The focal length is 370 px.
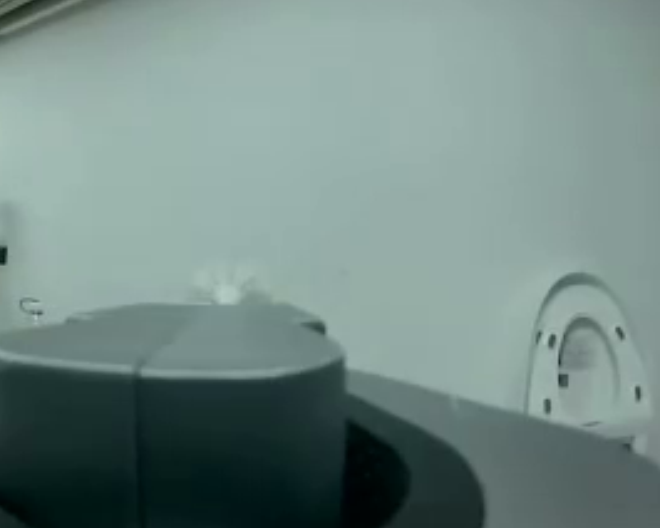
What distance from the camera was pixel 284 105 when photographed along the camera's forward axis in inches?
51.39

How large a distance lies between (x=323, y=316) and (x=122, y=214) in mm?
909

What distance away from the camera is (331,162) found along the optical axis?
1.293 meters

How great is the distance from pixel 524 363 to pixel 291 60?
4.333 ft

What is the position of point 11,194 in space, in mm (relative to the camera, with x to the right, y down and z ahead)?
(-1645, -300, 1459)

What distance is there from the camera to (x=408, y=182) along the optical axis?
4.155 ft

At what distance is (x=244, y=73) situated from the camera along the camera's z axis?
4.319 feet

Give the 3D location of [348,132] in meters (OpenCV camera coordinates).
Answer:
(0.080, -0.451, 1.283)

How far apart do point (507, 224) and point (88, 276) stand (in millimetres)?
1618

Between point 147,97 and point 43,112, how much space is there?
70.1cm

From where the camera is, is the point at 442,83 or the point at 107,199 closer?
the point at 442,83

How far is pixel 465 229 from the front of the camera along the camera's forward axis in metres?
1.252

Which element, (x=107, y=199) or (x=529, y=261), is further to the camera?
(x=107, y=199)

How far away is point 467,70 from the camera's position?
4.046 feet

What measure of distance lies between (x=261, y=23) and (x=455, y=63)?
76.8 cm

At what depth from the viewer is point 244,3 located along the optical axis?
1310 mm

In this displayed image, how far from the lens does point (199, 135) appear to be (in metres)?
1.339

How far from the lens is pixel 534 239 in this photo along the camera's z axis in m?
1.229

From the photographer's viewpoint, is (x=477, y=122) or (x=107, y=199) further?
(x=107, y=199)

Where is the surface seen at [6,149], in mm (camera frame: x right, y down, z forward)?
(-1752, -571, 1465)

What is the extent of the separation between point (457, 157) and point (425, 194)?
0.165m
